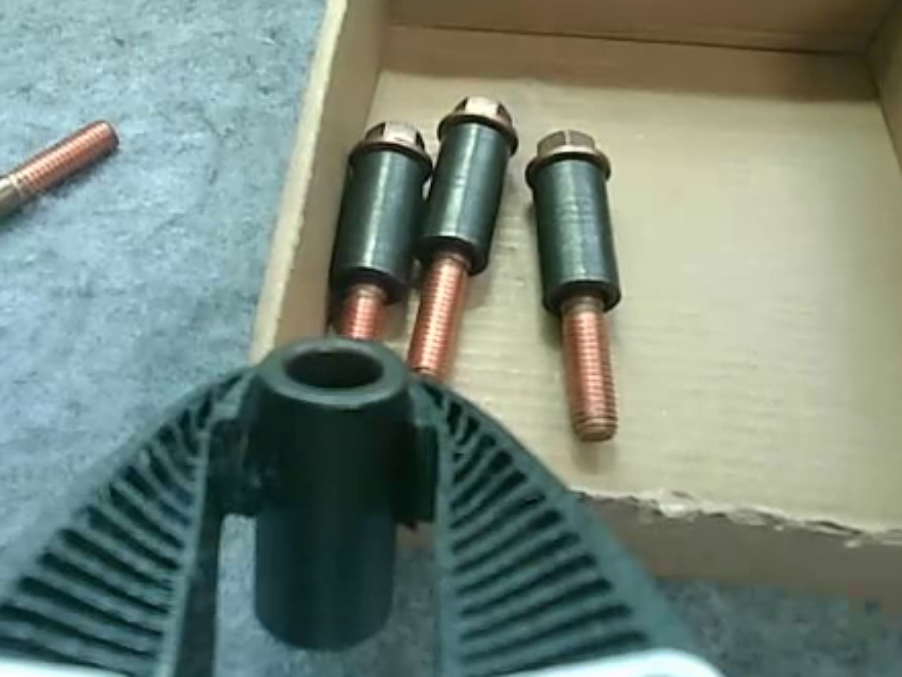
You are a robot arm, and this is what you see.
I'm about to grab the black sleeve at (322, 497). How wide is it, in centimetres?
Roughly 2 cm.
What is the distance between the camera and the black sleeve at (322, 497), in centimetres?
The depth is 12 cm.
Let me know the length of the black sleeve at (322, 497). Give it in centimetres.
It comes to about 4 cm.
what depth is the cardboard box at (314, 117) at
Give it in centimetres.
Around 19 cm.
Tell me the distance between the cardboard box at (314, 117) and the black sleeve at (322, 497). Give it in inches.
4 in or so.
